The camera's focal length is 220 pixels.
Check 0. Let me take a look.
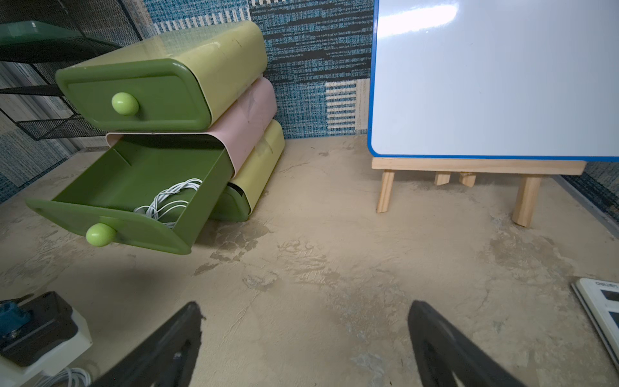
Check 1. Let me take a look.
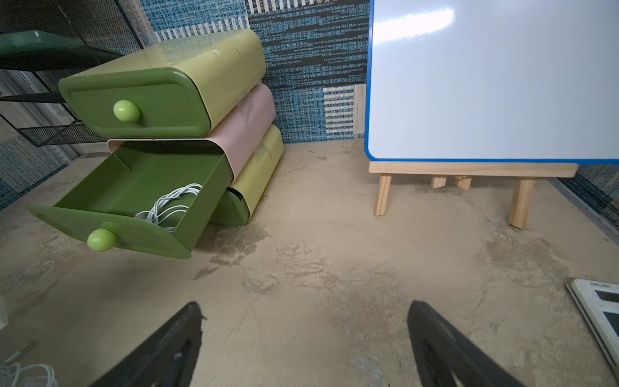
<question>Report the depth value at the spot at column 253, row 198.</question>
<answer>361 millimetres.</answer>
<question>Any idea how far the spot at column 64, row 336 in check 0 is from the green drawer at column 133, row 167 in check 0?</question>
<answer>255 millimetres.</answer>
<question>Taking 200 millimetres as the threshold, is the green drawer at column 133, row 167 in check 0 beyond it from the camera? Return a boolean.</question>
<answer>True</answer>
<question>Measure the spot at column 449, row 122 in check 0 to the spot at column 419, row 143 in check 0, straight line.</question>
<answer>40 millimetres.</answer>
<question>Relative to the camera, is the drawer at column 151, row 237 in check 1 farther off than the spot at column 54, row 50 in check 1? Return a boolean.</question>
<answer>False</answer>
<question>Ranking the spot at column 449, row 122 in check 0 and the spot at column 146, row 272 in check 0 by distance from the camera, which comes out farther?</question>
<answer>The spot at column 146, row 272 in check 0.</answer>
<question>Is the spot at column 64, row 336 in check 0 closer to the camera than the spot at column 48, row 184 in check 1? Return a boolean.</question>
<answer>True</answer>
